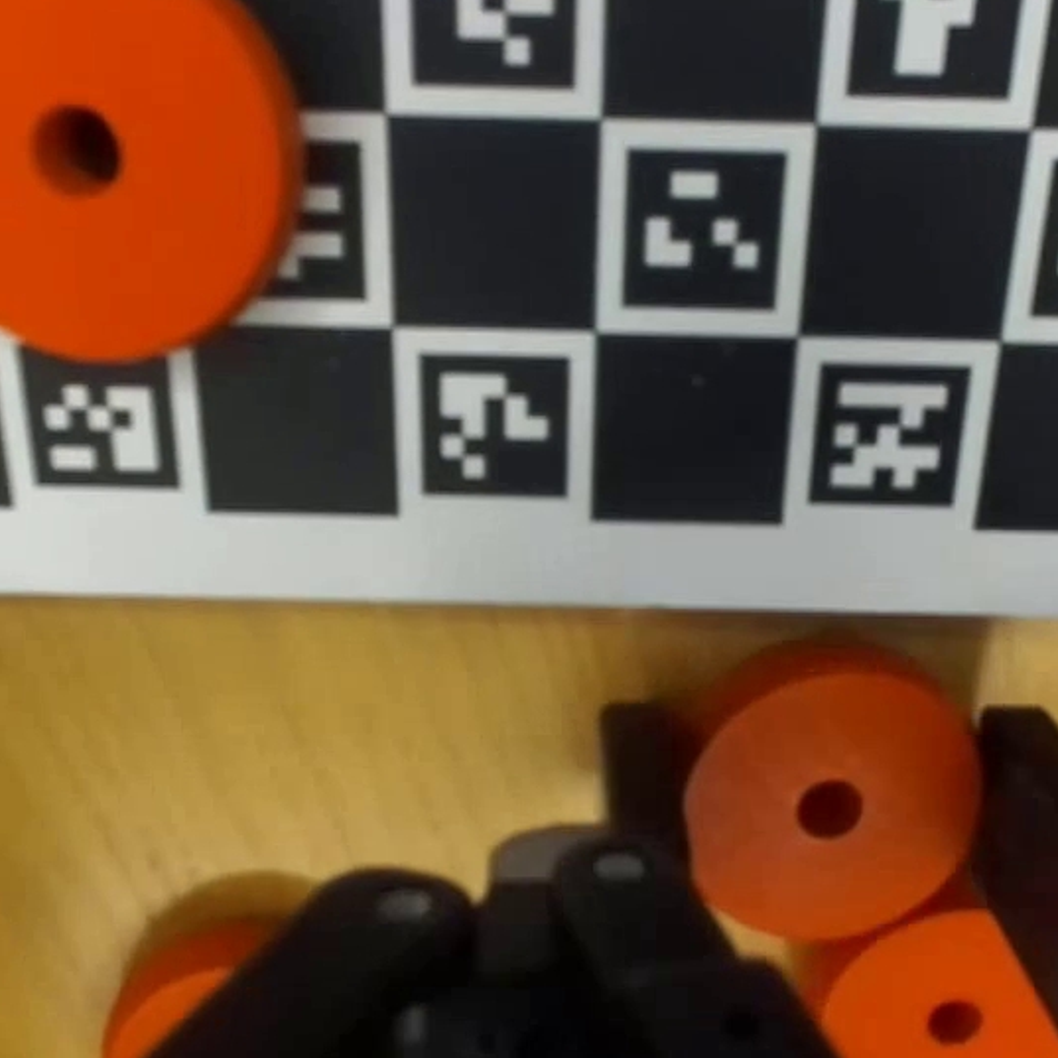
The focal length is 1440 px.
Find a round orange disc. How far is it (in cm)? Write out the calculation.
Location: (180, 960)
Edges: (103, 1046), (238, 920)
Span in pixels = √((238 - 103)² + (1046 - 920)²) = 185 px
Actual span ≈ 2.2 cm
Distance = focal length · actual span / span in pixels = 1440 · 2.2 / 185 = 17.1 cm
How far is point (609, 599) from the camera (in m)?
0.155
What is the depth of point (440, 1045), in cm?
11.4
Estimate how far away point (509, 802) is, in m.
0.181
